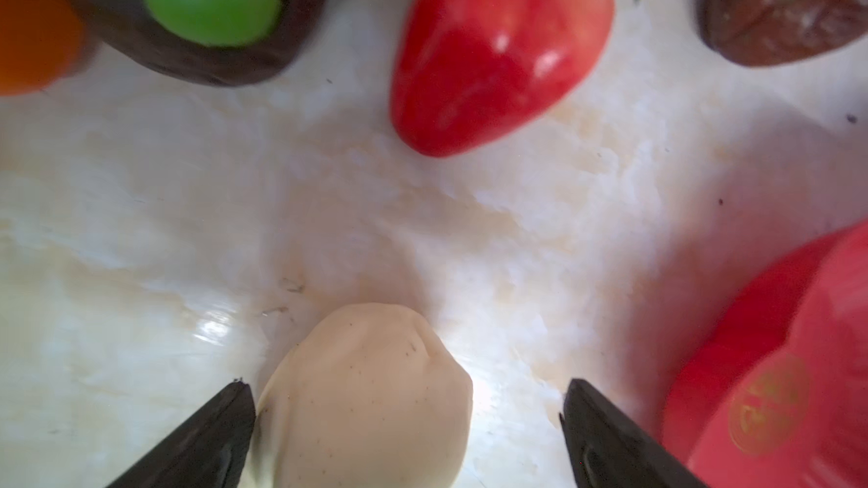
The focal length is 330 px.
If a tool sweeps the strawberry @ (498,37) rightward in the camera image, does the strawberry @ (498,37) get closer to the dark fruit @ (225,65)? no
Which direction, right or left, in the image should the strawberry @ (498,37) be carried to place it onto the dark fruit @ (225,65)? left
Pushing the bowl @ (761,341) rightward: does that bring it nearer the image centre? no
Pushing the bowl @ (761,341) from its left side in the image, would it travel toward the middle or the edge of the photo? the edge
